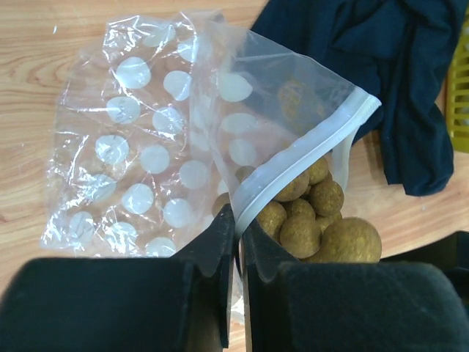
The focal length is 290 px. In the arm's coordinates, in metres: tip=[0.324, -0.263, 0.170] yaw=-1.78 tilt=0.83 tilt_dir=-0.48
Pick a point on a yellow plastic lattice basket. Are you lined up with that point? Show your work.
Yellow plastic lattice basket: pixel (456, 93)
Where the gripper would land if it went straight down: (199, 184)
Error right in the picture ≈ 0.310 m
Error up in the picture ≈ 0.112 m
Picture right, in the arm's axes = (cos(yaw), sin(yaw)) = (cos(-1.78), sin(-1.78)) = (-0.208, -0.978)
Picture up, in the arm's axes = (-sin(yaw), cos(yaw)) = (0.978, -0.208)
Move = error right × picture right + error up × picture up = 0.310 × (-0.208, -0.978) + 0.112 × (0.978, -0.208) = (0.045, -0.326) m
Goal = tip + move = (0.324, -0.263) + (0.045, -0.326) = (0.369, -0.589) m
Length of the move = √(0.045² + (-0.326)²) = 0.329 m
Lined up (within 0.02 m)? 0.329 ≥ 0.02, so no
